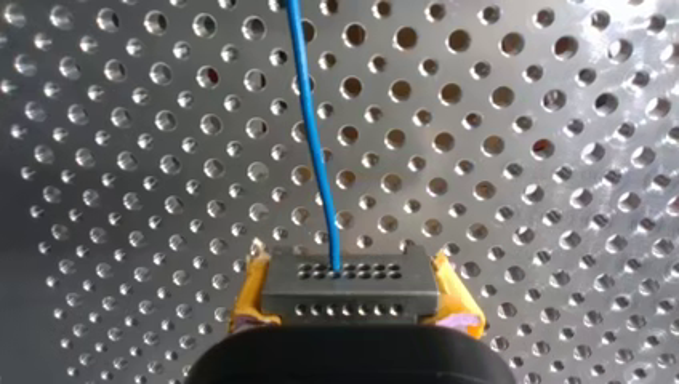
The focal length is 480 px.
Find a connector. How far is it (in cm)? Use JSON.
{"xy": [353, 300], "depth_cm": 10.9}
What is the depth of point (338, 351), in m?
0.08
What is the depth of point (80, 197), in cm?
23.1
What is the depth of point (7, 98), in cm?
21.5
